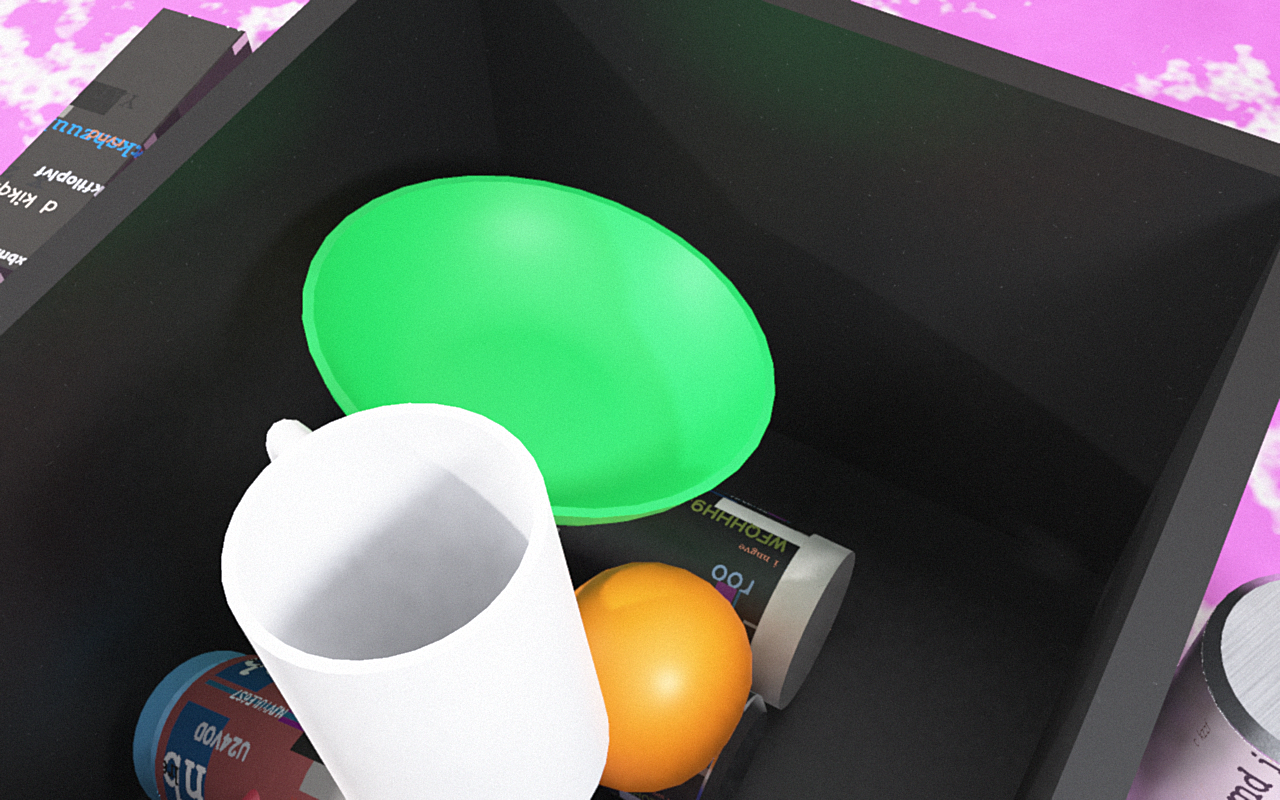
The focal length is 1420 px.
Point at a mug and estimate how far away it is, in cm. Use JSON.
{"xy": [404, 577], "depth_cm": 37.3}
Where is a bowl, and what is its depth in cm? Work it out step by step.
Pixel: (546, 336)
Edges: (333, 230), (753, 450)
Size in the image = √((753 - 333)² + (450 - 230)²) = 474 px
True size ≈ 14.2 cm
Depth = focal length · true size / size in the image = 1420 · 14.2 / 474 = 42.5 cm
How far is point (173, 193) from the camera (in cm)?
39.8
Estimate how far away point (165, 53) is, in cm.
70.4
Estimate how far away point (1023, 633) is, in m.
0.545
